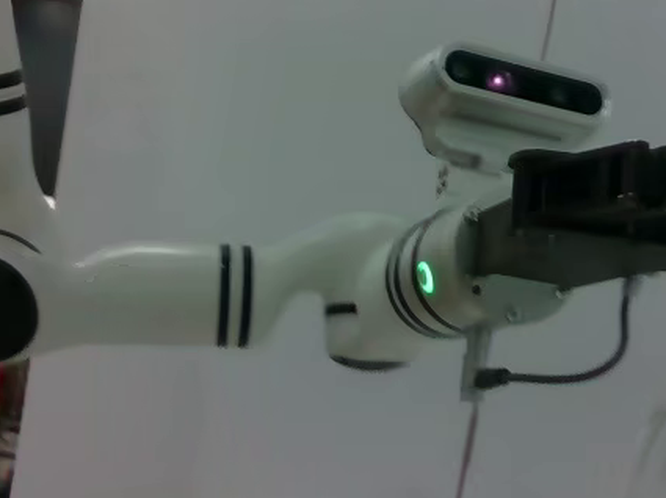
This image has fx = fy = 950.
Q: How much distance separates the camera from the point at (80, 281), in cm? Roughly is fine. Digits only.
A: 52
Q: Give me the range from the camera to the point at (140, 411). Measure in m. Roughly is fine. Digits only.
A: 0.76
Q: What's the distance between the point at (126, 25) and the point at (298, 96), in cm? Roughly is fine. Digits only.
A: 14
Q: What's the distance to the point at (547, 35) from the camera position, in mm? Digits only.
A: 721
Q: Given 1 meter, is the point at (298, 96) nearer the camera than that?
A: Yes.
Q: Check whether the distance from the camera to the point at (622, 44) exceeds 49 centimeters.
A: Yes.
